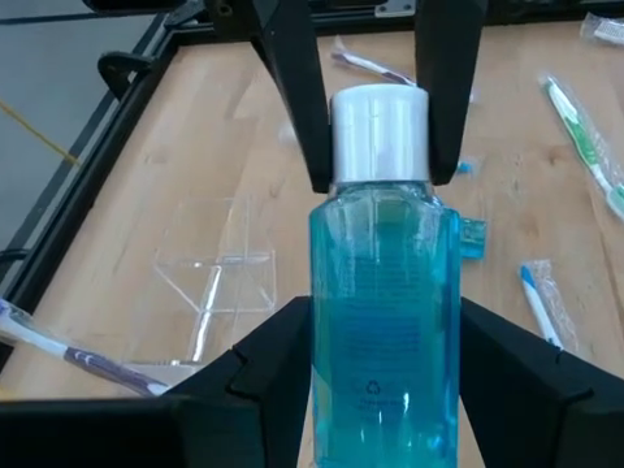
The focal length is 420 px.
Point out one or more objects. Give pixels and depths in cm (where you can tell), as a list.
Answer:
- blue see-through bottle (385, 299)
- toothbrush (27, 330): 21.8 cm
- toothbrushing station (215, 289): 36.9 cm

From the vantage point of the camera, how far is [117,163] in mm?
488

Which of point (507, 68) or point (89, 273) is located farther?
point (507, 68)

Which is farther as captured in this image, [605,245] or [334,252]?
[605,245]

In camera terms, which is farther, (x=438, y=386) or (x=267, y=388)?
(x=438, y=386)

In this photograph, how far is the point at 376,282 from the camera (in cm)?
9.0

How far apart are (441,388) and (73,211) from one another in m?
0.45

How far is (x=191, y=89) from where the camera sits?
0.54m

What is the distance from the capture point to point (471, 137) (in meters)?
0.41

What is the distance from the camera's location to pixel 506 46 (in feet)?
1.55

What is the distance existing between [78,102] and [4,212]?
0.66 m

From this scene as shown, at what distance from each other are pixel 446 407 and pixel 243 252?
0.30 metres

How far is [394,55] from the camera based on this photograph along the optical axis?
500 mm

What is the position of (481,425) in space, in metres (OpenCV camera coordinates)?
(0.035, 0.039, 0.083)

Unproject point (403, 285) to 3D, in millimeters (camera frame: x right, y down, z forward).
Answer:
(20, 11, 90)

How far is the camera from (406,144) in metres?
0.09

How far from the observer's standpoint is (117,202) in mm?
453

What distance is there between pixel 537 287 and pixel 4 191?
220.1cm
